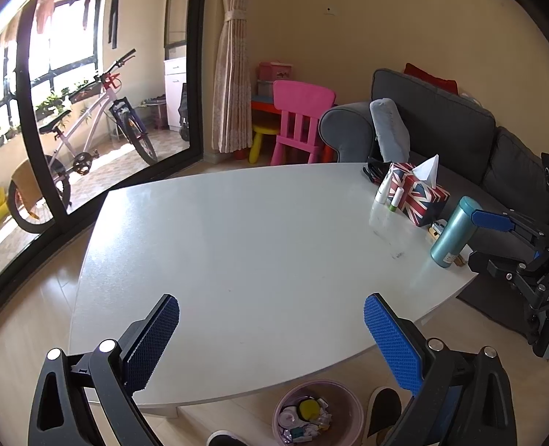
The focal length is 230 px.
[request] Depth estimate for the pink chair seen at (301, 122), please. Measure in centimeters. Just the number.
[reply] 121.9
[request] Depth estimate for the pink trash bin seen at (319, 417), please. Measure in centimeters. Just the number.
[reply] 46.6
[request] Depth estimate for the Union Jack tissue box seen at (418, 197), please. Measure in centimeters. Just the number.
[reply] 48.7
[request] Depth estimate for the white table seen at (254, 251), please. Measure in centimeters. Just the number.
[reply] 40.4
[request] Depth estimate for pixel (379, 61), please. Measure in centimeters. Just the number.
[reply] 116.0
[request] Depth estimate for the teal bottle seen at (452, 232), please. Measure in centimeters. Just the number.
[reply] 36.1
